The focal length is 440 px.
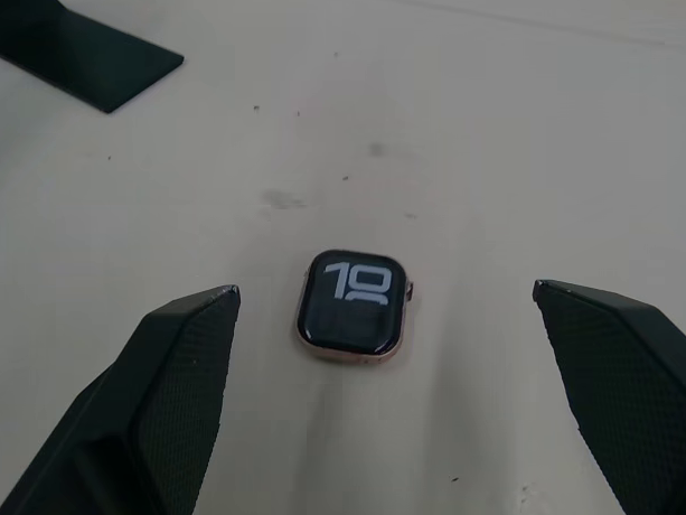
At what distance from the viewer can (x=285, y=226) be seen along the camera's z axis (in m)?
0.184

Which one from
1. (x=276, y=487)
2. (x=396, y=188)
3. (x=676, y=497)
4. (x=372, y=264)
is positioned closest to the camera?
(x=676, y=497)

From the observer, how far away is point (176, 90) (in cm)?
23.9

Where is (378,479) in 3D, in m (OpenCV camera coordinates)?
(0.010, 0.065, 0.130)

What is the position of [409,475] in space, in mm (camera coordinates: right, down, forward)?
(19, 64, 131)

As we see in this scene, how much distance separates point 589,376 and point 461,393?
0.218 ft

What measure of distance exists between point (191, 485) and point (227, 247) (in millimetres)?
114

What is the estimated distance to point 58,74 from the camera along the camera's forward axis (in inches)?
9.36

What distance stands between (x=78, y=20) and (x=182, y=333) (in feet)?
0.935

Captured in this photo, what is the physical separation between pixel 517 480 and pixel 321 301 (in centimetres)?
8.1

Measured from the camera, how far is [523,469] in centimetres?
13.2

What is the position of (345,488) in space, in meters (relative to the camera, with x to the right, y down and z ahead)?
(0.001, 0.067, 0.128)

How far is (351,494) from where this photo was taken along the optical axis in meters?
0.127

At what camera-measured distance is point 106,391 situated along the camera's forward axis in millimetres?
60

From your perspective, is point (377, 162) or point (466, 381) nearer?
point (466, 381)

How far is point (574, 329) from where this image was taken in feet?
0.286

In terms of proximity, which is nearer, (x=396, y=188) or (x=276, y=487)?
(x=276, y=487)

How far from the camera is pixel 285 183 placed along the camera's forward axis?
199mm

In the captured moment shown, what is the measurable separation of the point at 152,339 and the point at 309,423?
0.265 feet

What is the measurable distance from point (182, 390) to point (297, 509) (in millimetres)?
74

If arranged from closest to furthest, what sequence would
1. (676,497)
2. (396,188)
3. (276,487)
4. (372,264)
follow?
1. (676,497)
2. (276,487)
3. (372,264)
4. (396,188)

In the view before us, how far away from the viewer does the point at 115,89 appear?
233 millimetres
